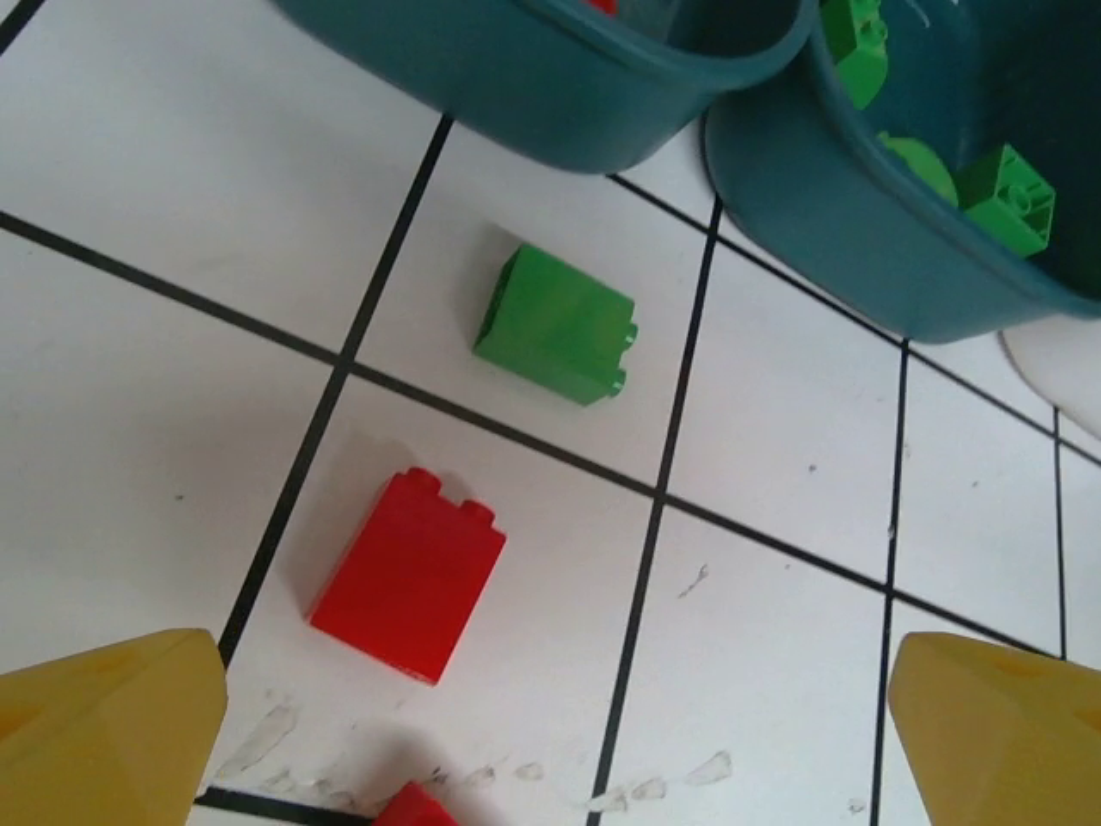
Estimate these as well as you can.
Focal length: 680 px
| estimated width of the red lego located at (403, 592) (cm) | 3.1 |
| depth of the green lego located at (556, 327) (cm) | 18.8 |
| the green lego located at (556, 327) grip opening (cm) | 3.9 |
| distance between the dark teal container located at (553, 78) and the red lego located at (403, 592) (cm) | 13.0 |
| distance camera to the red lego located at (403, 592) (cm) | 15.2 |
